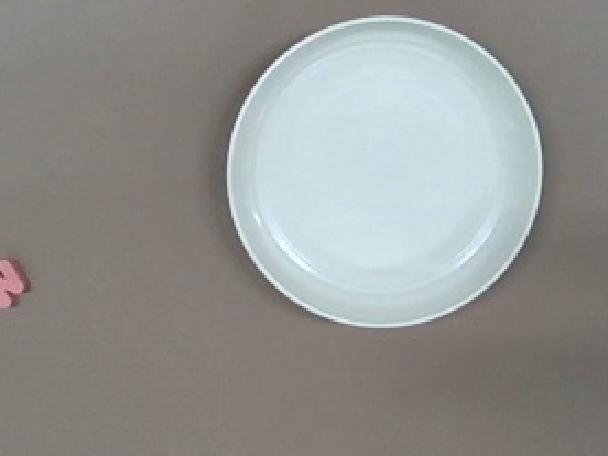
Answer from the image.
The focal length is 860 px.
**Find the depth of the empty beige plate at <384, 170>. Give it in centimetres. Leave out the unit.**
55.7

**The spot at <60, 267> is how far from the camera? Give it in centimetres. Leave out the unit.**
57.9

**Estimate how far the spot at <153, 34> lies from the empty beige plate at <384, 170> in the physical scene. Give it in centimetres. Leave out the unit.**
17.2

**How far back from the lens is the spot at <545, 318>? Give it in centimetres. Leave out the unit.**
58.1

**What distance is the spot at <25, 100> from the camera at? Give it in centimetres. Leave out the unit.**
55.4

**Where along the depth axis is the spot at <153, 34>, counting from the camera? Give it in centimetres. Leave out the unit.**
54.3

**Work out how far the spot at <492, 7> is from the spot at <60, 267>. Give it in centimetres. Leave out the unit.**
33.1

